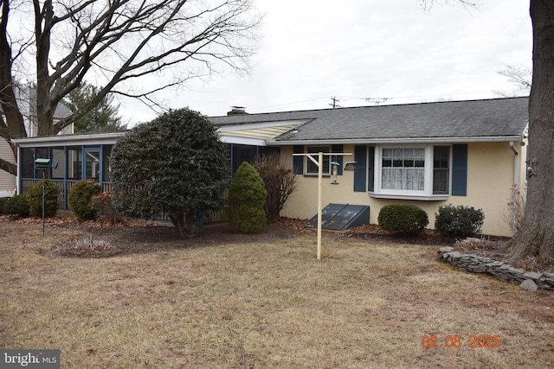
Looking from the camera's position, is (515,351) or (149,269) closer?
(515,351)

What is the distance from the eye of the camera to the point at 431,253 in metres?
8.97

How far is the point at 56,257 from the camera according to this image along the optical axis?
8.15 metres

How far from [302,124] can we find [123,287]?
10469 mm

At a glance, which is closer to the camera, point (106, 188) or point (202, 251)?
point (202, 251)

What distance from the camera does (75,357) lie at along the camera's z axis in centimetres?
390

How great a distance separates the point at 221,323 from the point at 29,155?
1469 cm

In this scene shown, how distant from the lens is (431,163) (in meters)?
11.3

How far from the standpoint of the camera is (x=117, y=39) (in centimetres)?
2023

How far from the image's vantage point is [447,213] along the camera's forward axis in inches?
398

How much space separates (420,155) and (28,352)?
1000 cm

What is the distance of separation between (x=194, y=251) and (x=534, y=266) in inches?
239

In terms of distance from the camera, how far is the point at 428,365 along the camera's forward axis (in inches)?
152

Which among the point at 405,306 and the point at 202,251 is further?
the point at 202,251

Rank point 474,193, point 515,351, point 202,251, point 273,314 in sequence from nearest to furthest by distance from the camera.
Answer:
point 515,351 → point 273,314 → point 202,251 → point 474,193

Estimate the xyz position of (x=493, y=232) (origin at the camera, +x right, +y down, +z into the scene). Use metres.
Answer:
(5.45, 1.20, 10.93)

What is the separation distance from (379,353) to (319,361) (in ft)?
1.99

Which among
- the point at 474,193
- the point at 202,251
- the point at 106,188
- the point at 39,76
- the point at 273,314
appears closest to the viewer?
the point at 273,314

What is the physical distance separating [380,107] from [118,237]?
402 inches

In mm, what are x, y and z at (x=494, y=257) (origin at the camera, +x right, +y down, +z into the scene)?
(3727, 1259, 7445)

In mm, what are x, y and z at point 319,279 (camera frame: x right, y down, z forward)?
(668, 1485, 6785)

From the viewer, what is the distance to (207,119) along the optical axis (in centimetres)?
1013

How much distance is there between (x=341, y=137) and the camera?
41.7ft
